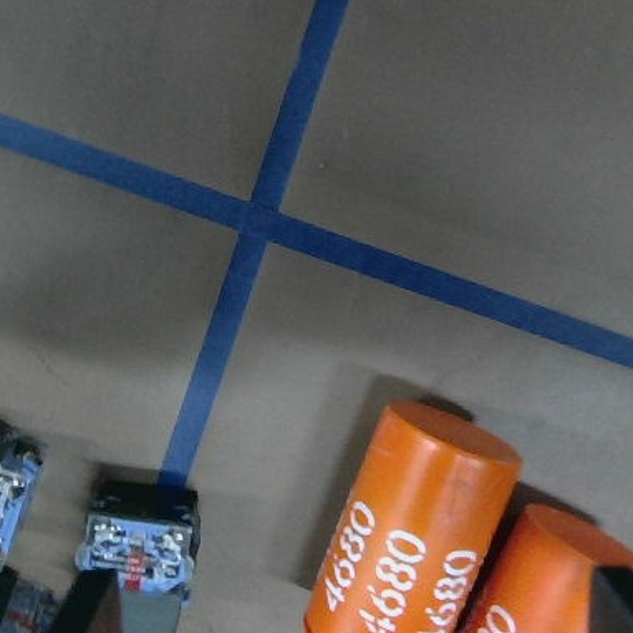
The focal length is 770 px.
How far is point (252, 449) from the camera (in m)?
0.268
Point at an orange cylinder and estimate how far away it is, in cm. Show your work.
Pixel: (436, 481)
Endpoints: (340, 522), (474, 576)
Size in the image = √((474 − 340)² + (576 − 522)²) = 144 px
Physical size ≈ 4.4 cm
Depth = focal length × physical size ÷ size in the image = 770 × 4.4 ÷ 144 = 23.5 cm
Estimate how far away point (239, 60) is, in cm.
24.6
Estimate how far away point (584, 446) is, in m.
0.275
